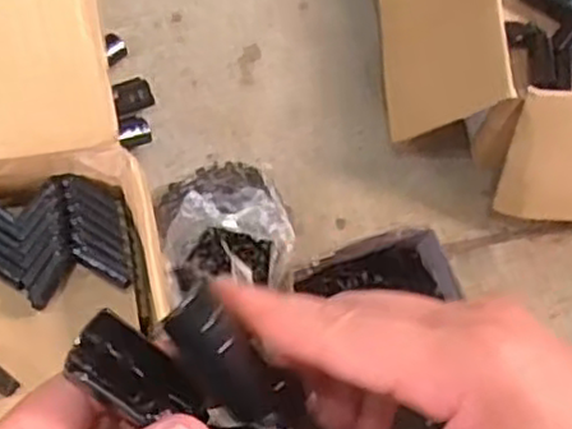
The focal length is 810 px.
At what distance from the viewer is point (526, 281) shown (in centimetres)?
78.1

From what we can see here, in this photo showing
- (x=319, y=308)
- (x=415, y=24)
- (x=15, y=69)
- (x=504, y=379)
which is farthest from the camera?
(x=415, y=24)

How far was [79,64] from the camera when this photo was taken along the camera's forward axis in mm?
635

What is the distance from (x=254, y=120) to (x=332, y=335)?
0.578 metres

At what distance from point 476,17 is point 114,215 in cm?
38.0

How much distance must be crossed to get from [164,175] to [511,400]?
579 millimetres

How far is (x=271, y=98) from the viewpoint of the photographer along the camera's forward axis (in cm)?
83.3

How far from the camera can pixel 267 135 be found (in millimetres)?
812

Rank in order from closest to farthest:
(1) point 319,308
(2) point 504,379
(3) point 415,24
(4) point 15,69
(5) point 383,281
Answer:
1. (2) point 504,379
2. (1) point 319,308
3. (4) point 15,69
4. (5) point 383,281
5. (3) point 415,24

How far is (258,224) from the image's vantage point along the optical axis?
2.304ft

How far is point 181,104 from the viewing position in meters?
0.818

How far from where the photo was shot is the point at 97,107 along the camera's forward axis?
2.106ft

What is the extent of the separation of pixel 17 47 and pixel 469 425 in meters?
0.509

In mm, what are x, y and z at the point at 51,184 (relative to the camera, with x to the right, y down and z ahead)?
(-203, -26, 691)

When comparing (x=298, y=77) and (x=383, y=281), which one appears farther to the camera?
(x=298, y=77)

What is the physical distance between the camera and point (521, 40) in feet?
2.682

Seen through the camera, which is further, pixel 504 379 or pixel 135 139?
pixel 135 139

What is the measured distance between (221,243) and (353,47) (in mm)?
275

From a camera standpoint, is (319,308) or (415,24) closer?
(319,308)

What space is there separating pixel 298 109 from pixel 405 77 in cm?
11.1

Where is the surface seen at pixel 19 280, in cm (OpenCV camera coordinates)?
(-22.0, 5.4, 65.7)

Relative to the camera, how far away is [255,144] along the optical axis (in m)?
0.807

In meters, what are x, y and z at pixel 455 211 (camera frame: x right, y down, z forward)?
(0.163, -0.003, 0.803)
